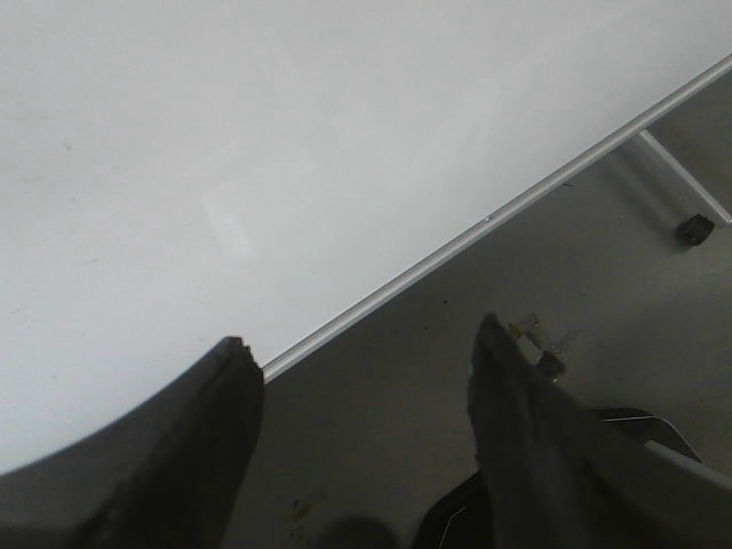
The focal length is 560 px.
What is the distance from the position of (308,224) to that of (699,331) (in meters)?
1.032

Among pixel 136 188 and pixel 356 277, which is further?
pixel 356 277

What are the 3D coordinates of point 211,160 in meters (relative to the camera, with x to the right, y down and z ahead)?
(-0.091, -0.051, 0.328)

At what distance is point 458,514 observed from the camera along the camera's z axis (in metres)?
0.910

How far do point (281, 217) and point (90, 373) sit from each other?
0.509 feet

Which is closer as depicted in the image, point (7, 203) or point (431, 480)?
point (7, 203)

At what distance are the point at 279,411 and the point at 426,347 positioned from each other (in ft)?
1.013

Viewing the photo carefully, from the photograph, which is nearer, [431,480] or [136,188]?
[136,188]

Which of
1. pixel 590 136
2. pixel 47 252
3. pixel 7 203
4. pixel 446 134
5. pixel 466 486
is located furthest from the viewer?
pixel 466 486

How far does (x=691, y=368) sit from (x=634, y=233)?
28.9 cm

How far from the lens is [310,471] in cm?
103.2

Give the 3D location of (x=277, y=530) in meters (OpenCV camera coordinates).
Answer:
(-0.158, 0.495, 0.996)

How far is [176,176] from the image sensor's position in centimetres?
32.2

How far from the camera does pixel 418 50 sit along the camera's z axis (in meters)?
0.359

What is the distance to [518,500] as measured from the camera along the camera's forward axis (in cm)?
9.4

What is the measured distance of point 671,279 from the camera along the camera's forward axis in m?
1.160

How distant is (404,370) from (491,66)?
0.796 meters

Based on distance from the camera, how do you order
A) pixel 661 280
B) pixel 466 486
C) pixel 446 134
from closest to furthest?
pixel 446 134, pixel 466 486, pixel 661 280

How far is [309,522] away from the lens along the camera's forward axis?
1.001m

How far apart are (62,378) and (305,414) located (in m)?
0.760

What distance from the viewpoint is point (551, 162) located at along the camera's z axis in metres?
0.474

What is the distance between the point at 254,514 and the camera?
1.006m

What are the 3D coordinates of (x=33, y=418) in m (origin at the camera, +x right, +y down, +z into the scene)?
(-0.208, 0.106, 0.353)
